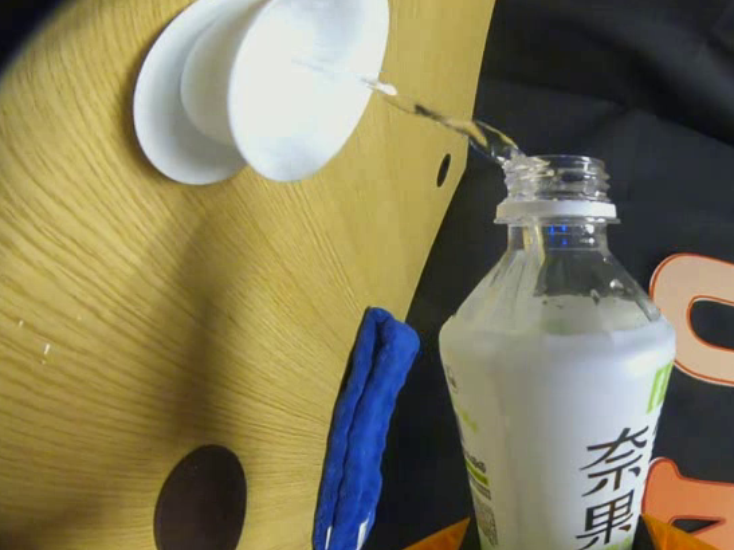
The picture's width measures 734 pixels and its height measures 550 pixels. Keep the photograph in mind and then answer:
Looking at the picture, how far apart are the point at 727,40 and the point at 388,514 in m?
1.089

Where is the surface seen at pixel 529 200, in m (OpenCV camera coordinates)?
(0.037, -0.021, 0.096)

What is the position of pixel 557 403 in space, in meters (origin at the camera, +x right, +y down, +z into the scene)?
(0.037, 0.029, 0.075)

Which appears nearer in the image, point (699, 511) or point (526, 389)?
point (526, 389)

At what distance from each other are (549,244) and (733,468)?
0.567m

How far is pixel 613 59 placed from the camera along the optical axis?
62.3 centimetres

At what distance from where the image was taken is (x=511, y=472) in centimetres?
8.4

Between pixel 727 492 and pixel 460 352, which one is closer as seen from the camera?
pixel 460 352

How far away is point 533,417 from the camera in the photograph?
7.8cm

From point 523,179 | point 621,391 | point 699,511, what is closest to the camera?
point 621,391

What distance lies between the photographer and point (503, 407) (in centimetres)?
8.2

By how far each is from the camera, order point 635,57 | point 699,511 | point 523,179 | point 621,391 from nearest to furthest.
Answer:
point 621,391
point 523,179
point 699,511
point 635,57

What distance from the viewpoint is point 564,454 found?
0.076 meters

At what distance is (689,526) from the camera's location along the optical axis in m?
0.319

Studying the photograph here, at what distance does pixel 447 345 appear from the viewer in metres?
0.094

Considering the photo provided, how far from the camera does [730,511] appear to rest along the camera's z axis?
12.27 inches

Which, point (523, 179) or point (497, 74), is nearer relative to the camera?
point (523, 179)

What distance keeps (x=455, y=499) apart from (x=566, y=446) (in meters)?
0.458

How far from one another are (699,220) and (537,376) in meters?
0.785

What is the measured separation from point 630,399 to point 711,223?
2.590 feet

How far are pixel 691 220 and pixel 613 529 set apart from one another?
76.3 centimetres

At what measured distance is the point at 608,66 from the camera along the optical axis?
637mm

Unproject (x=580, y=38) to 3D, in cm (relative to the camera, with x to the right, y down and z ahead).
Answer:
(32.2, -51.7, 61.6)
